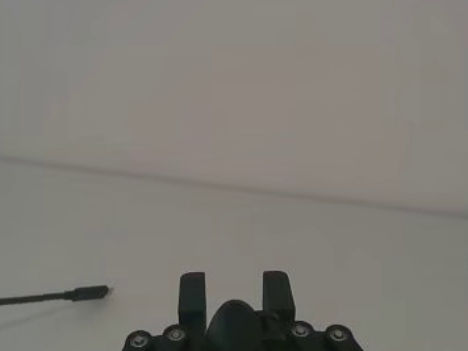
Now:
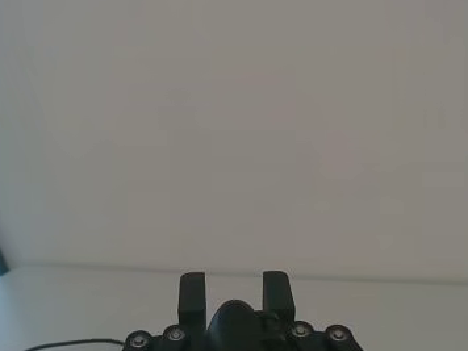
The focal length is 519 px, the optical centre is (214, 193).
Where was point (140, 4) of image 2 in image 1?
out of view
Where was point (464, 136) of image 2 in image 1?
[260, 45]
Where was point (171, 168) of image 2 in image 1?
out of view
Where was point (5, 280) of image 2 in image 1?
out of view
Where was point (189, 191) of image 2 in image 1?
out of view
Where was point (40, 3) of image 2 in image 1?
out of view
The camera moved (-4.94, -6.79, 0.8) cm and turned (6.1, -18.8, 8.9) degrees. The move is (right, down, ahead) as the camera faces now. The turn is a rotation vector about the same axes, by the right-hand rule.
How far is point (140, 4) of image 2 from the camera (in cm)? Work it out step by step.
Same point in image 1: out of view, so can't triangulate
Depth by eye ≈ 64.3 cm
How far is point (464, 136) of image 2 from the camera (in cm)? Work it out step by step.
Same point in image 1: (260, 45)
Lens distortion: small
Without the rotation = (260, 45) rotated by (-6.1, 18.8, -8.9) degrees = (418, 75)
Parallax in y = 75 - 136 = -61 px
Pixels from centre = 75 - 193 = -118 px
Depth = (focal length * move down - pixels from centre * move ahead) / parallax = (519 * (-6.79) - (-118) * 0.8) / (-61) = (-3524.01 - (-94.4)) / (-61) = -3429.61 / (-61) = 56.2 cm
